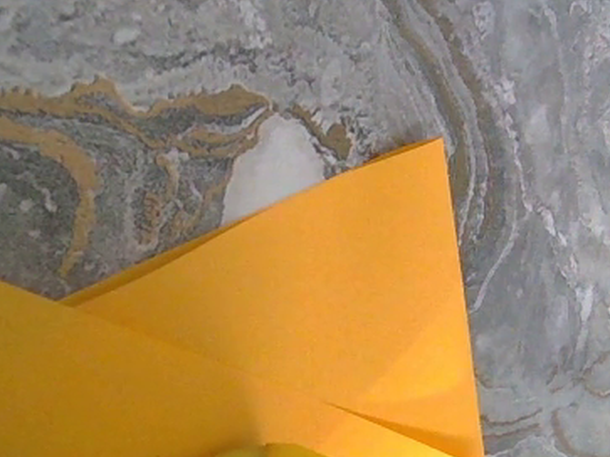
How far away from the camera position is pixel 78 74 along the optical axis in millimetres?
68

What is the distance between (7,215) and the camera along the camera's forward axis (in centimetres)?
6.5

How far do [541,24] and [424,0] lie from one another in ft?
0.122

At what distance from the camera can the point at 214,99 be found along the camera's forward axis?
80mm

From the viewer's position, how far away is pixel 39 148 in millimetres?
66

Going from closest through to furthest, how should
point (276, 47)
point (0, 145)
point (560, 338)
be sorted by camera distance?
point (0, 145)
point (276, 47)
point (560, 338)

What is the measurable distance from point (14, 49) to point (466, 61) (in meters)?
0.078

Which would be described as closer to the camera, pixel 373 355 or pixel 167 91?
pixel 167 91

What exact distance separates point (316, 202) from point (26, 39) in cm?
4.5

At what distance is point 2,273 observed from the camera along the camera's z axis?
0.065 meters

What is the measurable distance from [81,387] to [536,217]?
0.336 ft

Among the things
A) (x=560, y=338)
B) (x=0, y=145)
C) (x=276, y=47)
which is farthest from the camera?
(x=560, y=338)

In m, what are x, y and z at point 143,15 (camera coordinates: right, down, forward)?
(-0.018, -0.024, 0.072)

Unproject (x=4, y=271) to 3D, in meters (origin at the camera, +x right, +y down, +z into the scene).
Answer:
(-0.031, 0.004, 0.065)

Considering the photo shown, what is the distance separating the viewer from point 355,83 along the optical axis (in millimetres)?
97

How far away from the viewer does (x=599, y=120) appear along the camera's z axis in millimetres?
154

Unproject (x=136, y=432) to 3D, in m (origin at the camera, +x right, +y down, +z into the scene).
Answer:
(-0.020, 0.024, 0.076)

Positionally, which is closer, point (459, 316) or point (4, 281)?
point (4, 281)

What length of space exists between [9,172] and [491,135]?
0.290 feet

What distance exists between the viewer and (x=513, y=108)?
0.420ft

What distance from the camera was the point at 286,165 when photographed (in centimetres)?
9.0

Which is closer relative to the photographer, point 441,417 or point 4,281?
point 4,281
